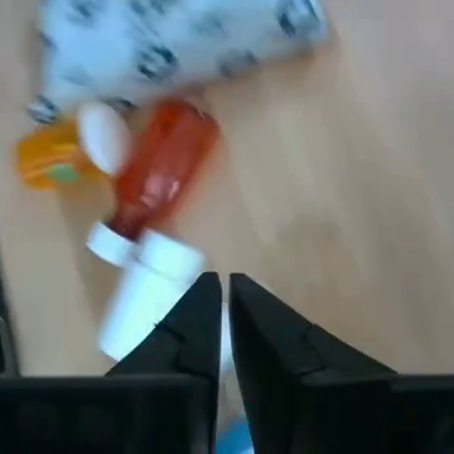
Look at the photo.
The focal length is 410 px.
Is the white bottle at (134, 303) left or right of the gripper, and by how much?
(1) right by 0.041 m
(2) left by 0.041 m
2
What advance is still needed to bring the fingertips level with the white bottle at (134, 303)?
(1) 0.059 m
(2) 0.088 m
2
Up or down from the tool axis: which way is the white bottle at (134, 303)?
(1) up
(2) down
2
